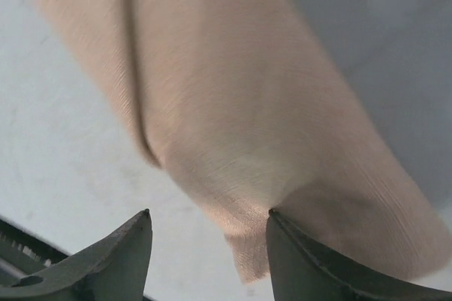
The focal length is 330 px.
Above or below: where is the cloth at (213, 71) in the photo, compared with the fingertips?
above
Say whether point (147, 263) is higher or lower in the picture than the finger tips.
lower
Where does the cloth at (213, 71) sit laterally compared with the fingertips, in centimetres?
right: 0.2 centimetres
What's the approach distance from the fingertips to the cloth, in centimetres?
2.7 centimetres
